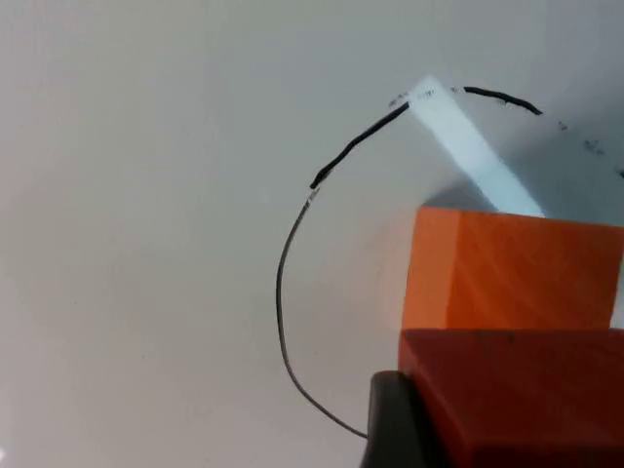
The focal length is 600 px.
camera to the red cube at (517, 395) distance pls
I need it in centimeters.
9.6 centimeters
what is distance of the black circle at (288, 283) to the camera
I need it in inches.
8.7 inches
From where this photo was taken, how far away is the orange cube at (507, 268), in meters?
0.170 meters
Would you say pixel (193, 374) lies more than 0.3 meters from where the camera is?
nope
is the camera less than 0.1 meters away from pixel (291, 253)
nope
